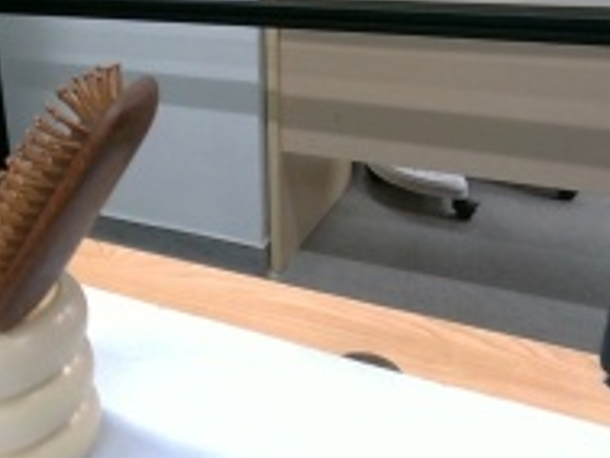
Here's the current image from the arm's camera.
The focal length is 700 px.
For this image, determine the depth of the spot at pixel (195, 295). 55.5 cm.
Tell me the distance from the viewpoint to the spot at pixel (417, 17). 105.7 cm.
is the camera less than 20 cm away from the spot at pixel (447, 395) No.
